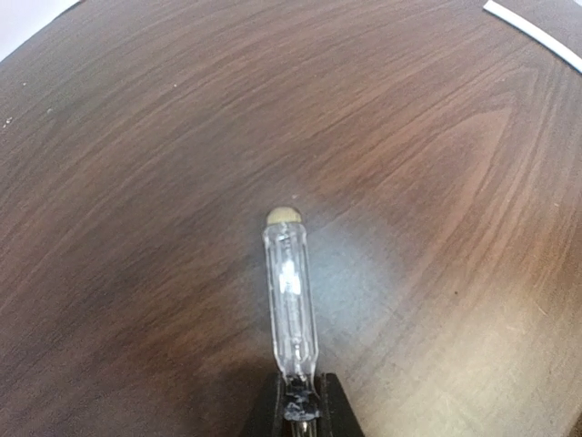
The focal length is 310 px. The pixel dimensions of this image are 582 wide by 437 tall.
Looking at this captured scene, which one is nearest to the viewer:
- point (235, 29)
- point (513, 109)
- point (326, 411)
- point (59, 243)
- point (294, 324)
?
point (326, 411)

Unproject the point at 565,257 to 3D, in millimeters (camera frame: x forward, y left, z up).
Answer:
(114, -134, -15)

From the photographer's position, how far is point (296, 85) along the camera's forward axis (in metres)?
0.153

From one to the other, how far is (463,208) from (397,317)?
0.058 metres

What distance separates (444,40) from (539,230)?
14.7 cm

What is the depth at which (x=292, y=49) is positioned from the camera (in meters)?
0.166

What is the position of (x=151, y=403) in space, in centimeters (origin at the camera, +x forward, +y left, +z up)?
(9.5, 5.6, -6.7)

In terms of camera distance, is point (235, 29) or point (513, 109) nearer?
point (513, 109)

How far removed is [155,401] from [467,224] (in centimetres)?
14.8

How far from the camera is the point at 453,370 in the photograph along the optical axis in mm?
99

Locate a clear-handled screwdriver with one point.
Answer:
(291, 291)

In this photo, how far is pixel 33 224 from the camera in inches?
4.92

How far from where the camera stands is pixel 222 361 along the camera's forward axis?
0.102 metres

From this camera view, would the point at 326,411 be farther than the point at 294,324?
No

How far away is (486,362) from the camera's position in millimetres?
99

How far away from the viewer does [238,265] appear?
0.116m

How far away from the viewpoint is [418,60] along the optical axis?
6.43 inches

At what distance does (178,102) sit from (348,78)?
3.74 inches
